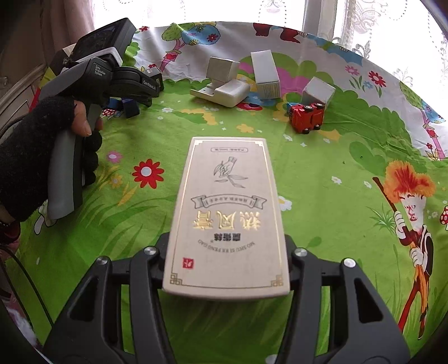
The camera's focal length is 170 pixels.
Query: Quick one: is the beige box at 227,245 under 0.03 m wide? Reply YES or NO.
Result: NO
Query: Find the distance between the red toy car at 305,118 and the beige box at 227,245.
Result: 0.191 m
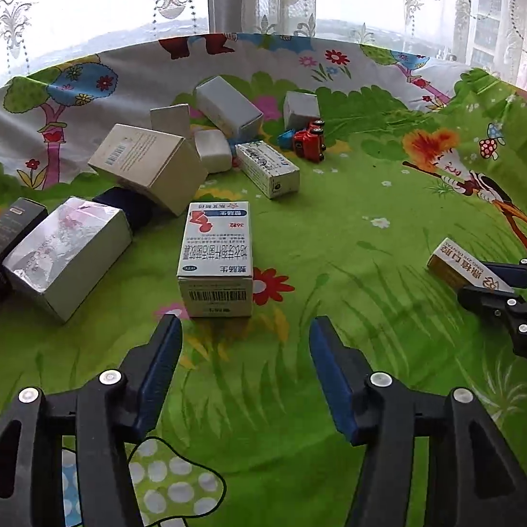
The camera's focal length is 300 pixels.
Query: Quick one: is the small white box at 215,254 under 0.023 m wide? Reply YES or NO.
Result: NO
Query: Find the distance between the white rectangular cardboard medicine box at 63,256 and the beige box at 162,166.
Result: 0.098 m
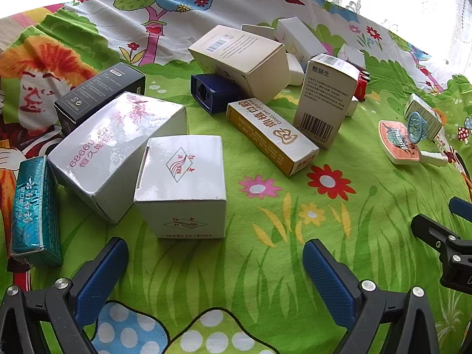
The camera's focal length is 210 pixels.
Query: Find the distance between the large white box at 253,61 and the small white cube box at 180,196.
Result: 0.137 m
